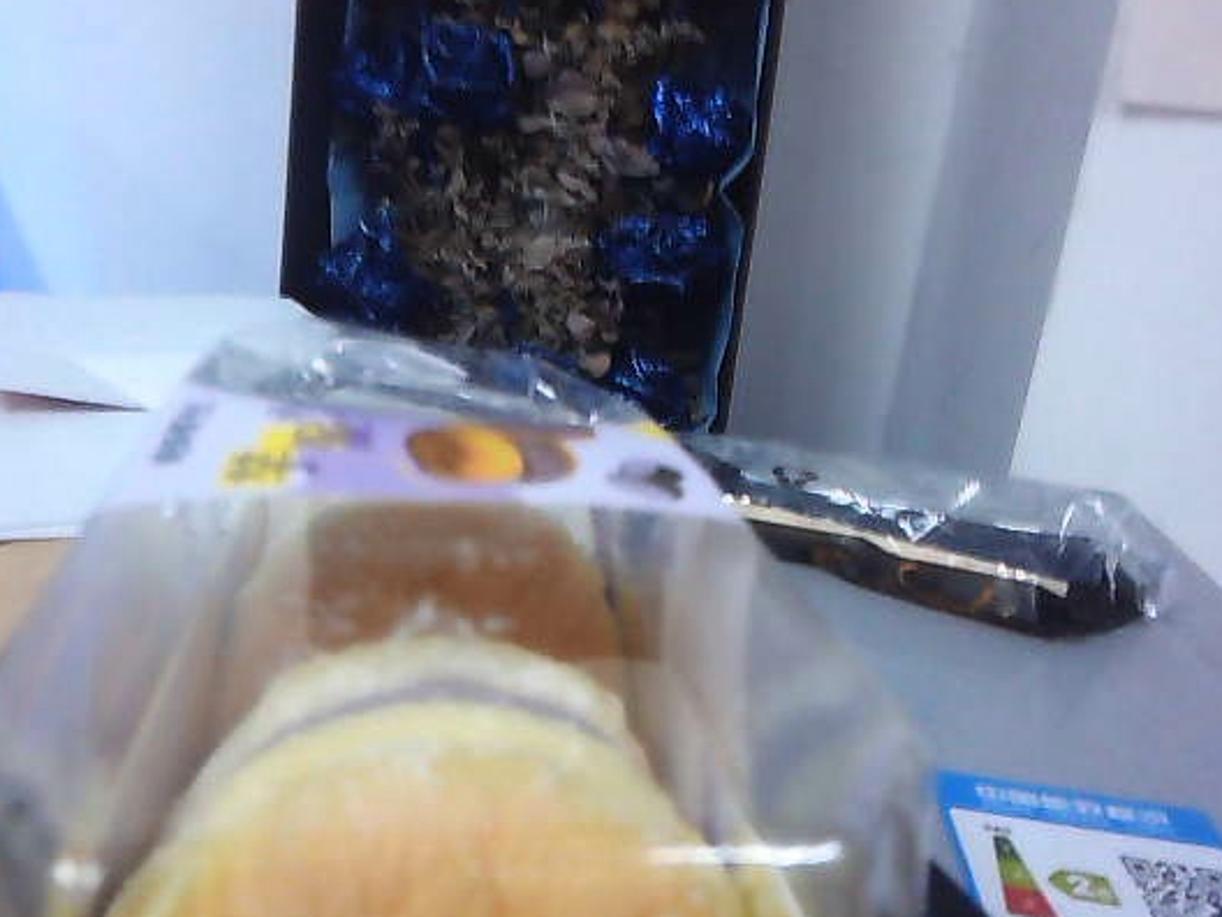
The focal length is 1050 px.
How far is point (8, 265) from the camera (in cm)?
65.6
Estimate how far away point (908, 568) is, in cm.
23.5
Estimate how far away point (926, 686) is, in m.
0.203
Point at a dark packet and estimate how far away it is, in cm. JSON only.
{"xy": [924, 543], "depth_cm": 23.7}
